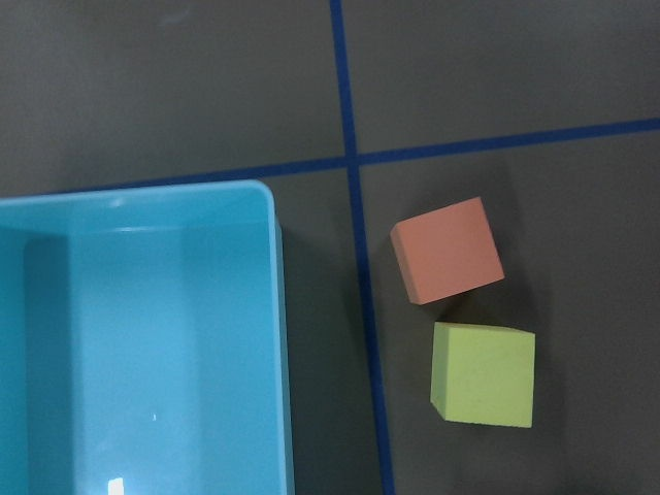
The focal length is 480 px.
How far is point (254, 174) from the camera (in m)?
0.409
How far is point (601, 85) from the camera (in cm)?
40.5
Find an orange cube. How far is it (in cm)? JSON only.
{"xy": [446, 250], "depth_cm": 34.3}
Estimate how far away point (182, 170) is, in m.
0.411
